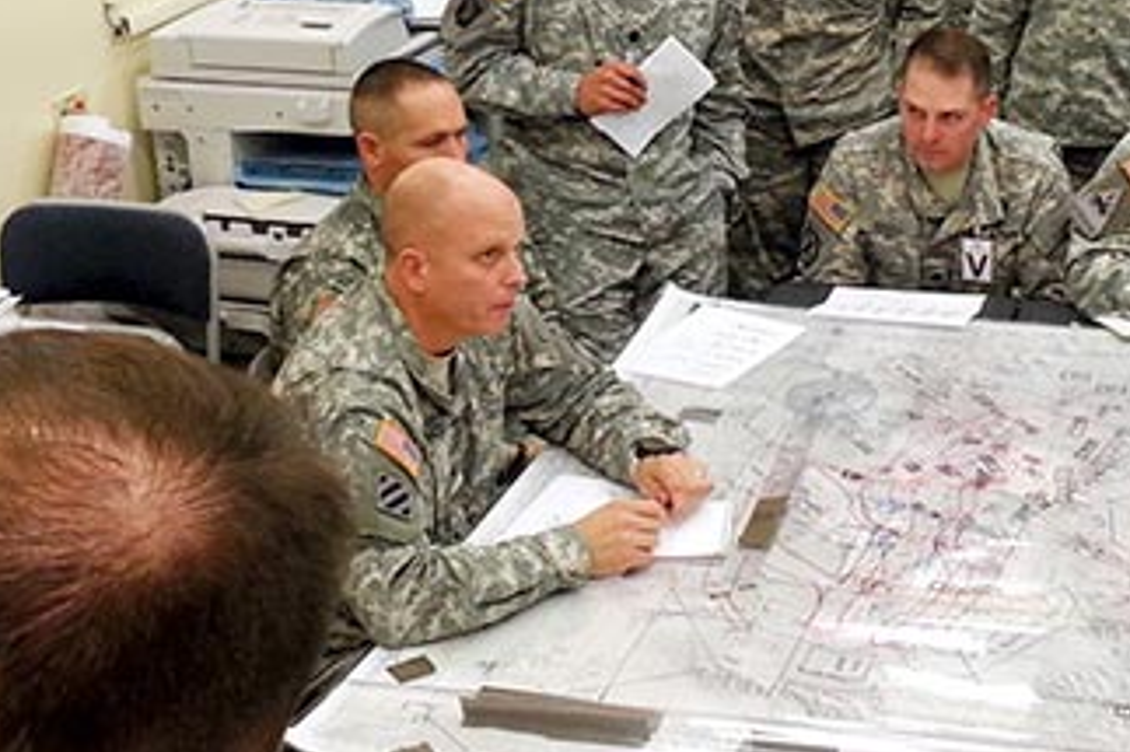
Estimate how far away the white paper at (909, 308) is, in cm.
315.0
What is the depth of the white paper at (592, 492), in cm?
242.2
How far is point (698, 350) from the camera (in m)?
2.98
